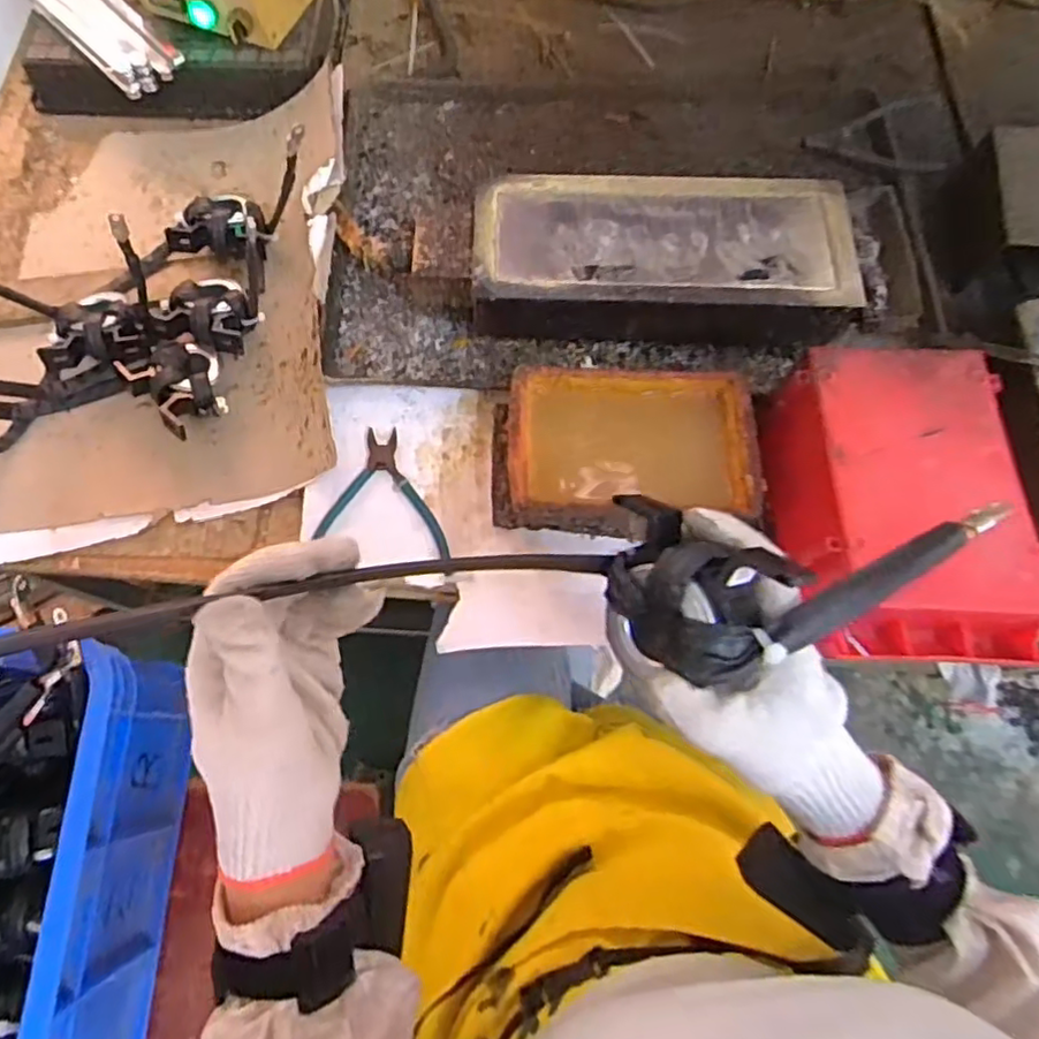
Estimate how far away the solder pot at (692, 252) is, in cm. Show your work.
Edge pixels: (472, 261), (860, 261)
True size ≈ 37.3 cm
Size in pixels = 860 − 472 = 388 px
Focal length ≈ 700 px
Distance from the camera = focal length × true size ÷ size in pixels = 700 × 37.3 ÷ 388 = 67.3 cm
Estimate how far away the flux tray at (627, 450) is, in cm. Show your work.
Edge pixels: (493, 443), (758, 443)
True size ≈ 22.9 cm
Size in pixels = 758 − 493 = 265 px
Distance from the camera = focal length × true size ÷ size in pixels = 700 × 22.9 ÷ 265 = 60.5 cm
